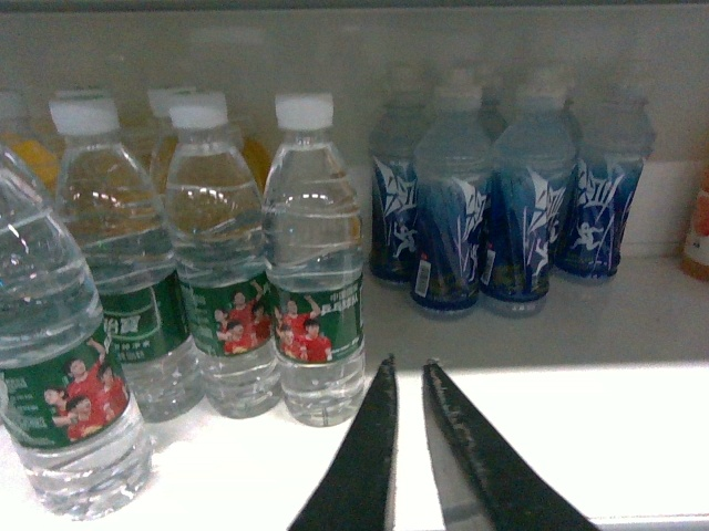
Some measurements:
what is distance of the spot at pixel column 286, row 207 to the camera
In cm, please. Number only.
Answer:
25.3
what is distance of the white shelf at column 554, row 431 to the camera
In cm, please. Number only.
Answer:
31.5
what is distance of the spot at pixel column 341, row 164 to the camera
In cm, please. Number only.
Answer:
26.2
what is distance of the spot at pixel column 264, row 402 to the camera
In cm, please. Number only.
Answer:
33.2
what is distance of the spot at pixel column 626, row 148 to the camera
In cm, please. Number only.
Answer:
42.1
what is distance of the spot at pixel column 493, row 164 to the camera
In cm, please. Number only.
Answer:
39.5
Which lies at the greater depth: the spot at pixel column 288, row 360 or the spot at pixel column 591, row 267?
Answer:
spot at pixel column 591, row 267
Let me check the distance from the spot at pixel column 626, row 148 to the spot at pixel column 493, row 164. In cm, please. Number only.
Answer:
13.9
